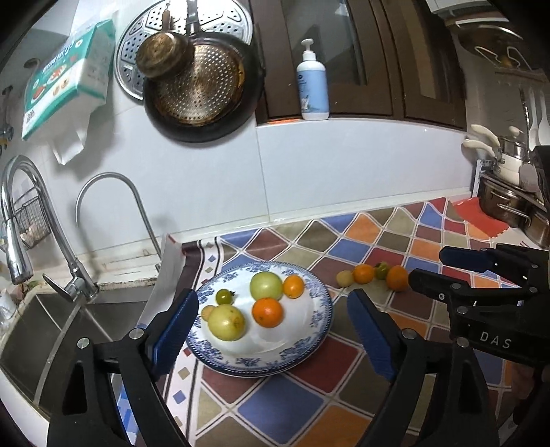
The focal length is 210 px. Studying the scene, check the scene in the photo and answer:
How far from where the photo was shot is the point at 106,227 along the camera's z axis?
0.412 metres

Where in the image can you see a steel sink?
(41,337)

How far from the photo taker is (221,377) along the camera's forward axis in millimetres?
209

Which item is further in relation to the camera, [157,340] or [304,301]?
[304,301]

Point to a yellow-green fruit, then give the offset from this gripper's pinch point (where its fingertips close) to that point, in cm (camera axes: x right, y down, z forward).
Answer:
[227,322], offset (-5.5, 7.4, 10.7)

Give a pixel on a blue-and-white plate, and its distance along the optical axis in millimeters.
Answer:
[309,344], 228 millimeters

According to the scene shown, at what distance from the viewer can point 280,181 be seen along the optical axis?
426mm

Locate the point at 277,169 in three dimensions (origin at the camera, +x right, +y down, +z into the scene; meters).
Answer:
(0.009, -0.129, 0.414)

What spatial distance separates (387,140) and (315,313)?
0.411 m

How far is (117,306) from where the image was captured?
35.7cm

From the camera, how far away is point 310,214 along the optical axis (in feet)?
1.528

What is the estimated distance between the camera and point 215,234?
44.6 cm

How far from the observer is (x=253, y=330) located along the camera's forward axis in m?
0.268

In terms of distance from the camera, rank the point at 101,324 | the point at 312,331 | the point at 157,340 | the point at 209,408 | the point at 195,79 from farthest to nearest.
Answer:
the point at 101,324, the point at 195,79, the point at 312,331, the point at 209,408, the point at 157,340

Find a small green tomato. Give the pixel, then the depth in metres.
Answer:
[224, 296], 0.307 metres

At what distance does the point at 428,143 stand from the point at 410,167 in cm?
9.9

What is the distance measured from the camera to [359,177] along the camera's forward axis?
0.442m

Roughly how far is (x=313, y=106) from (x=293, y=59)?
147 mm

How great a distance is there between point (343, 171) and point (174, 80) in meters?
0.387

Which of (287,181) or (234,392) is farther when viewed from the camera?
(287,181)

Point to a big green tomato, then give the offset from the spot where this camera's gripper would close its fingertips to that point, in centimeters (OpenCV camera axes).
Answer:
(265,285), offset (-0.9, 3.9, 16.1)

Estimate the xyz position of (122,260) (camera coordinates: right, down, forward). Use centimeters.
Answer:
(-39.0, 6.9, 44.4)

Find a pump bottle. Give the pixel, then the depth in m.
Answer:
(312, 82), 0.338 m
